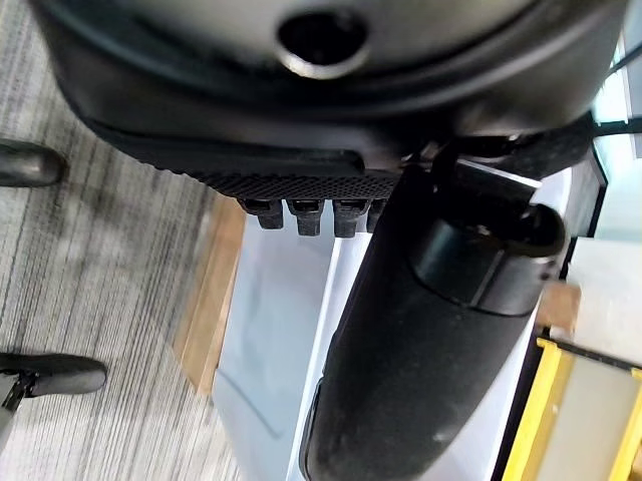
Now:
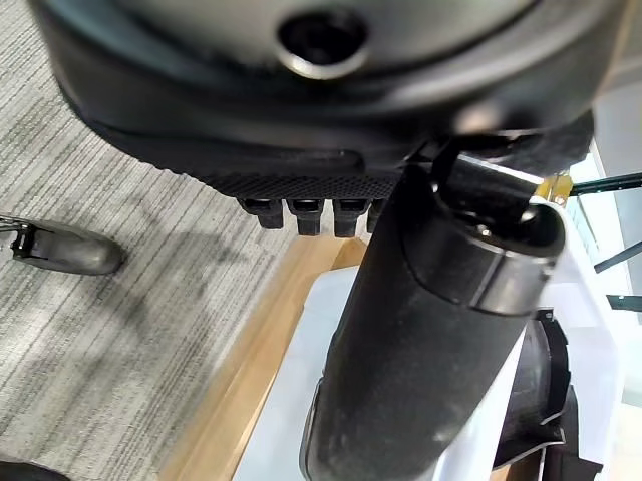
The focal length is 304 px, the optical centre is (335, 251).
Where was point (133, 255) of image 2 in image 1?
[70, 158]
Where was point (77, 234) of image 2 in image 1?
[4, 146]
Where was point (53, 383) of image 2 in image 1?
[47, 286]
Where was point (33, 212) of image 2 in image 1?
out of view
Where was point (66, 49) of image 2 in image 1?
on the gripper
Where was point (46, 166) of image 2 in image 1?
out of view
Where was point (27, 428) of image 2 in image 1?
[40, 325]
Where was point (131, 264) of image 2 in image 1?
[72, 168]
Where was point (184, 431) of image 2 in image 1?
[182, 308]
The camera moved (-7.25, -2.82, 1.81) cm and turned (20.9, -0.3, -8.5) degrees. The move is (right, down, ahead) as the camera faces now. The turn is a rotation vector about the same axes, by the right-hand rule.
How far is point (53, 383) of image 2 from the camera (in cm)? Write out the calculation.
In image 1: (47, 286)
Lens distortion: small
Corrected for the turn = (47, 286) rotated by (-20.9, 0.3, 8.5) degrees = (14, 358)
Parallax in x = 14 - 53 = -39 px
Pixels from centre = 14 - 335 = -321 px
Depth = (focal length * move right - pixels from centre * move ahead) / parallax = (304 * (-7.25) - (-321) * 1.81) / (-39) = (-2204 - (-581.01)) / (-39) = -1622.99 / (-39) = 41.6 cm
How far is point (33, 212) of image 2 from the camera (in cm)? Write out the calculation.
In image 1: out of view, so can't triangulate
Depth ≈ 41.8 cm
